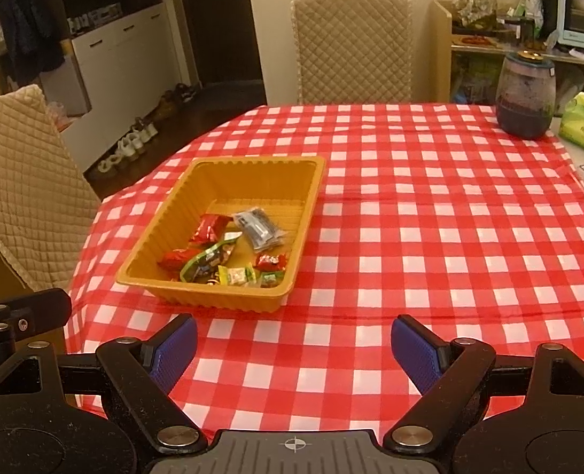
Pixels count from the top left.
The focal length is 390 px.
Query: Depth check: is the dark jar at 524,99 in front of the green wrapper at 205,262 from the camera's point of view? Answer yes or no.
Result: No
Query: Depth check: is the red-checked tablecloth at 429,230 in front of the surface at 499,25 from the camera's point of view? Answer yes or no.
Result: Yes
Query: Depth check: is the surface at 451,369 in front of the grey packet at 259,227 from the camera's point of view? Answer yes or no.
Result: Yes
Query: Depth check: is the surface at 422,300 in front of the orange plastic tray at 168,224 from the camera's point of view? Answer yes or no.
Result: Yes
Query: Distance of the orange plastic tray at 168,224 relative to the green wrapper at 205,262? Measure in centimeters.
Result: 8.5
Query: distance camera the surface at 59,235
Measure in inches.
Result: 40.7
